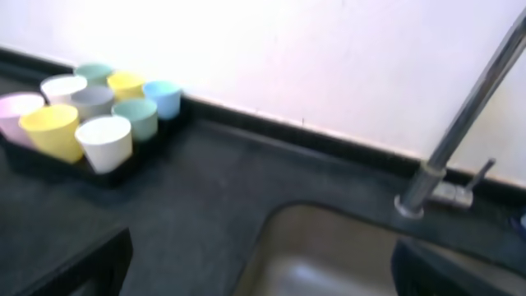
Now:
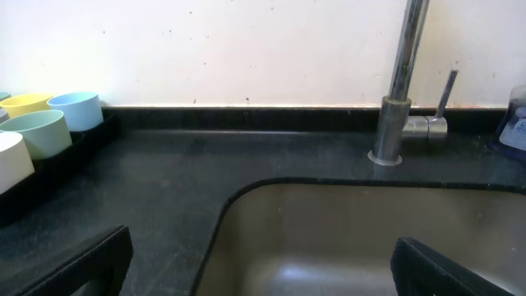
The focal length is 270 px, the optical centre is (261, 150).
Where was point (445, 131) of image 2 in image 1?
[469, 203]
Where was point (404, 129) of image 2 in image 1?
[433, 193]
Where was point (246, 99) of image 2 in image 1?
[302, 119]
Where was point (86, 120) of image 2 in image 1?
[169, 110]
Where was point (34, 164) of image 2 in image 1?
[133, 147]
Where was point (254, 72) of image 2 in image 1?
[315, 100]
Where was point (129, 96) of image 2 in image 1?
[204, 92]
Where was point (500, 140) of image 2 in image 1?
[521, 222]
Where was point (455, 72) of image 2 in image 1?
[493, 161]
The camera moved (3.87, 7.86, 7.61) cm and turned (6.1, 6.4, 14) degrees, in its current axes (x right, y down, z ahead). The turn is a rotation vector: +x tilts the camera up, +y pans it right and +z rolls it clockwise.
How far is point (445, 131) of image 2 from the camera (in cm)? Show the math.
Match in image 1: (469, 203)
Lens distortion: small
Corrected for the turn = (469, 203) rotated by (-6.1, -6.4, -14) degrees = (437, 182)
Shift in y = 182 - 131 = 51 px
Pixels from centre = 182 - 150 = 32 px
Depth = (focal length * move down - pixels from centre * move ahead) / shift = (270 * 7.86 - 32 * 7.61) / 51 = (2122.2 - 243.52) / 51 = 1878.68 / 51 = 36.8 cm
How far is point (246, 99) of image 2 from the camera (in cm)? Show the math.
Match in image 1: (302, 119)
Lens distortion: small
Corrected for the turn = (302, 119) rotated by (-6.1, -6.4, -14) degrees = (267, 143)
Shift in y = 143 - 99 = 44 px
Pixels from centre = 143 - 150 = -7 px
Depth = (focal length * move down - pixels from centre * move ahead) / shift = (270 * 7.86 - (-7) * 7.61) / 44 = (2122.2 - (-53.27)) / 44 = 2175.47 / 44 = 49.4 cm
